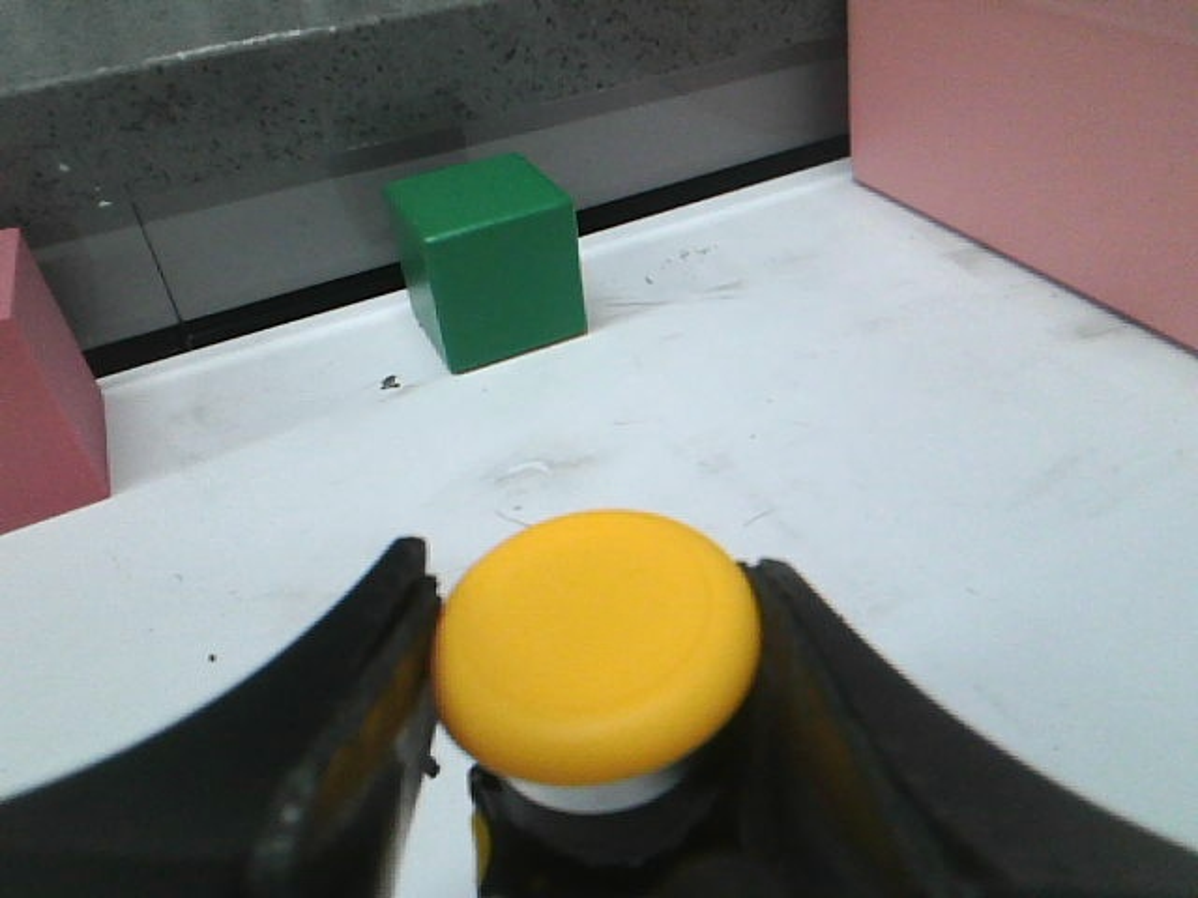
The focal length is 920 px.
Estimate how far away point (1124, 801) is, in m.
0.164
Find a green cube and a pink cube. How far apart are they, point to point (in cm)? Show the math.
Green cube: at (483, 229), depth ≈ 27.3 cm
Pink cube: at (51, 403), depth ≈ 23.9 cm
Gap in the image plane ≈ 11.9 cm
Depth gap = 27.3 − 23.9 = 3.4 cm
Total distance = √(gap in the image plane² + depth gap²) = √(11.9² + 3.4²) = 12.4 cm
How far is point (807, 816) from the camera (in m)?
0.091
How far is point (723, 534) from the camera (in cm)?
22.7
